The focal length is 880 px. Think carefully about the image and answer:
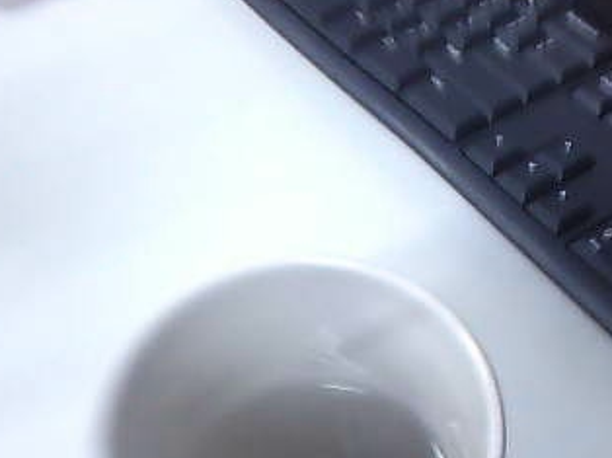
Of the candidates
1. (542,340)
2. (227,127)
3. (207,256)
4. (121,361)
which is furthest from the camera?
(227,127)

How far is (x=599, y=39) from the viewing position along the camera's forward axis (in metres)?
0.378

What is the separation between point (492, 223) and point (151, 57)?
19.8 centimetres

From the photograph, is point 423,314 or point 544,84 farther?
point 544,84

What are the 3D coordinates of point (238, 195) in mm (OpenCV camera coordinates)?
(-29, -14, 386)

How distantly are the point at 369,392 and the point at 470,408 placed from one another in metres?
0.041

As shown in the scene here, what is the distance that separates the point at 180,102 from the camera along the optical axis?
426 millimetres

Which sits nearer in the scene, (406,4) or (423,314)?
(423,314)

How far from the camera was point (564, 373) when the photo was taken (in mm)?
317

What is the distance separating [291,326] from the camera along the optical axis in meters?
0.211

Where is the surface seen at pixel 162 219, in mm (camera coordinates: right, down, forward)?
(-60, -4, 381)

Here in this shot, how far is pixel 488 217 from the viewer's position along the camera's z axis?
0.343 meters

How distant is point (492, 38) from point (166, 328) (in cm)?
24.4

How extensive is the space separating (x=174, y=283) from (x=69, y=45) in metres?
0.161

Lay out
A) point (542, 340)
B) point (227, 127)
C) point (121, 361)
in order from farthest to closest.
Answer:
point (227, 127)
point (542, 340)
point (121, 361)

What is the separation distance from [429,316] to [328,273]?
25 mm

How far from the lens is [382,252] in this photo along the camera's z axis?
0.361 m

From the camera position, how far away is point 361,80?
1.264ft

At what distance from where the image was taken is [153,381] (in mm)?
196

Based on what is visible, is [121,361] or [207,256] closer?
[121,361]

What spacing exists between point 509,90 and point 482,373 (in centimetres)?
20.9

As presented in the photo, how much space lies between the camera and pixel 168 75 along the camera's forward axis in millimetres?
439

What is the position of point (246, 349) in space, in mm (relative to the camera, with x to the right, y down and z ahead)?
(-14, 29, 210)
